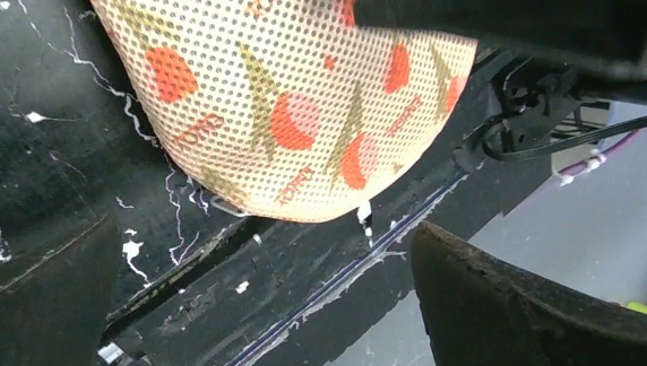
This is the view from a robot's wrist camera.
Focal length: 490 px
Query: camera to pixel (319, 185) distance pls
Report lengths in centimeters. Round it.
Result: Close to 22 cm.
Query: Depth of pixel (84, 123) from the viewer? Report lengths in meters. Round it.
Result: Maybe 0.19 m.
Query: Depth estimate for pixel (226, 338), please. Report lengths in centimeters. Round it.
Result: Maybe 27 cm.
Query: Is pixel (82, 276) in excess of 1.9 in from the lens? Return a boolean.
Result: True
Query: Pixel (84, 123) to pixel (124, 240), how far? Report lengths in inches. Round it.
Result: ~2 in
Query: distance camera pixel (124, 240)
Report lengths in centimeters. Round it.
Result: About 22 cm from the camera.
